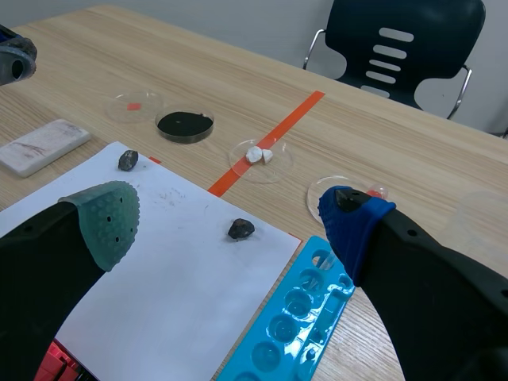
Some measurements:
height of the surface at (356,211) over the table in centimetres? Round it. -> Its height is 22 cm.
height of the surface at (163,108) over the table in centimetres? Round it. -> Its height is 0 cm.
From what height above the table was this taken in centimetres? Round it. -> It's 30 cm up.
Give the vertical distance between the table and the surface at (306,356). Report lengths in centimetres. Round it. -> It's 4 cm up.
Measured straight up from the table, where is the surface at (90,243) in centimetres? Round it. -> It's 21 cm up.
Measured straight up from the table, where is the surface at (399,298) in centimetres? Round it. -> It's 22 cm up.
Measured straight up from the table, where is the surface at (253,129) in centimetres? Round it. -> Its height is 0 cm.
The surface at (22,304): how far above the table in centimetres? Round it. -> Its height is 22 cm.
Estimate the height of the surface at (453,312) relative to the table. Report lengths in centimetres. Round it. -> It's 23 cm up.
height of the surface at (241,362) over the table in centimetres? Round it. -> Its height is 6 cm.
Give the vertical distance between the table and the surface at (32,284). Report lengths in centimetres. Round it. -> It's 22 cm up.
